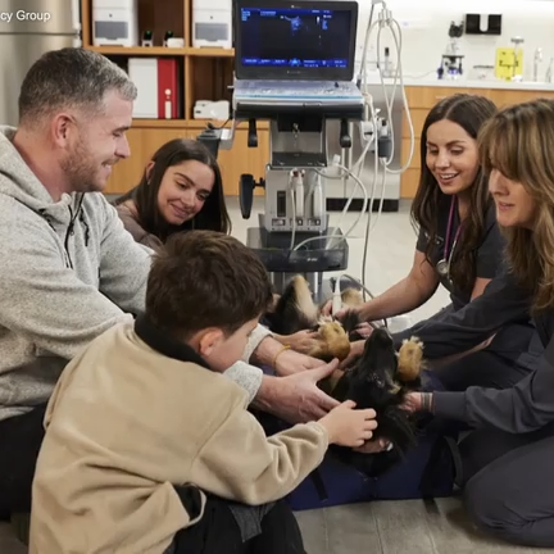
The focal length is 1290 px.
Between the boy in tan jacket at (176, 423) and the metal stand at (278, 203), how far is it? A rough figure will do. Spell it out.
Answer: one hundred seventy-five centimetres
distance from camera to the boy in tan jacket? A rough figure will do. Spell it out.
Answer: two hundred eighteen centimetres
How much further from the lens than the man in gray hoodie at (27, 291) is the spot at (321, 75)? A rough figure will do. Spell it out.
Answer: one hundred thirty-seven centimetres
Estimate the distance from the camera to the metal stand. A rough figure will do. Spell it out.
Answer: three hundred eighty-six centimetres
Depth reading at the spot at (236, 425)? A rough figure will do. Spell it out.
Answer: two hundred twenty-one centimetres
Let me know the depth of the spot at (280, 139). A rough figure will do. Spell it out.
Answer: three hundred seventy-nine centimetres
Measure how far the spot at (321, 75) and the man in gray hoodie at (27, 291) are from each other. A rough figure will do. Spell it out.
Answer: one hundred sixty-one centimetres
